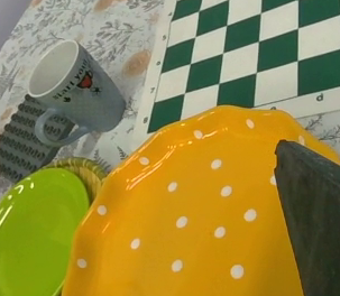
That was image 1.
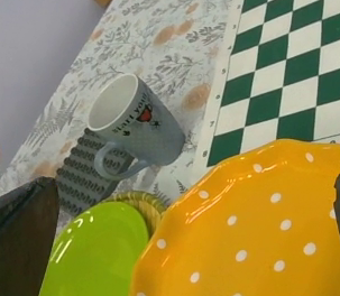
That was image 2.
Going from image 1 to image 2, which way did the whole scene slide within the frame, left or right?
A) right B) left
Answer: A
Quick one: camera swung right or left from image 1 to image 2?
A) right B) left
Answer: B
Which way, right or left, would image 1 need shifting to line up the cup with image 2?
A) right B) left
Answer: A
